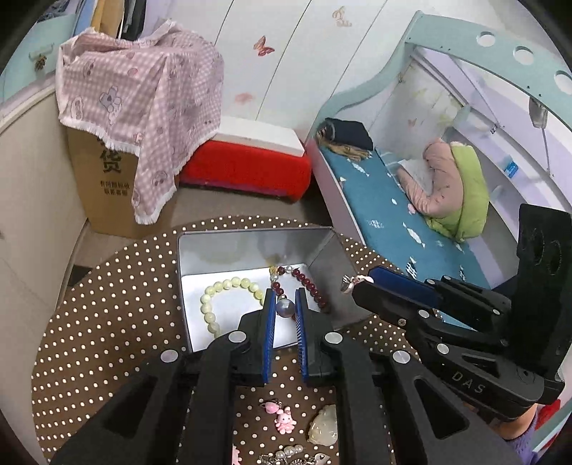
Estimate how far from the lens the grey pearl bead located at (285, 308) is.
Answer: 12.8 centimeters
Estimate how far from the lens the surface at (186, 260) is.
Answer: 17.2 centimeters
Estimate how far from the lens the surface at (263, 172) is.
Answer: 122.4 centimeters
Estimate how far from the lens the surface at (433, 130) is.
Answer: 142.2 centimeters
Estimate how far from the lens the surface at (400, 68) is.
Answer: 100.5 centimeters
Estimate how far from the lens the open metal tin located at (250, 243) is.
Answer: 18.5 centimeters
